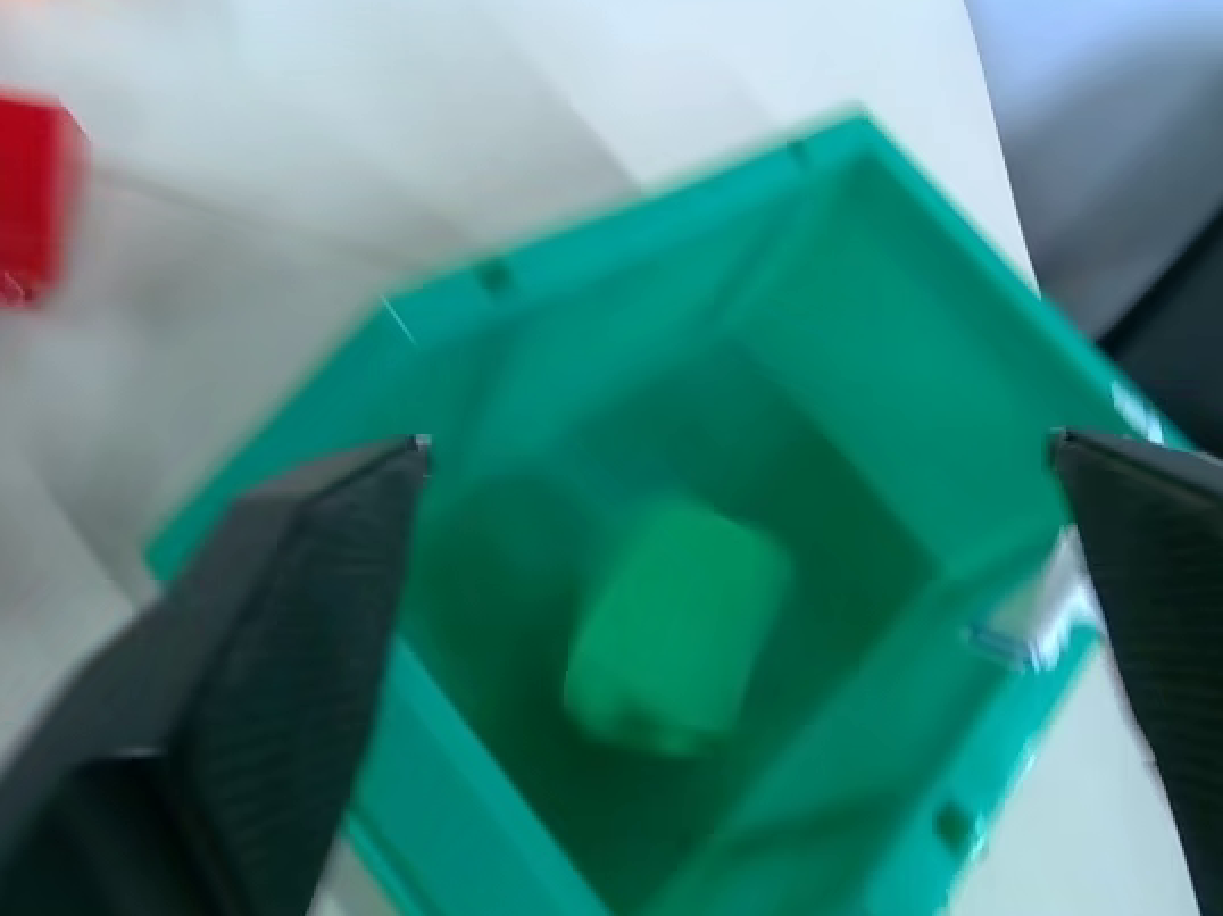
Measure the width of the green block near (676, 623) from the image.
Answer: about 42 mm
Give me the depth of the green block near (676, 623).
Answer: about 210 mm
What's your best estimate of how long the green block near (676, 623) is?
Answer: about 60 mm
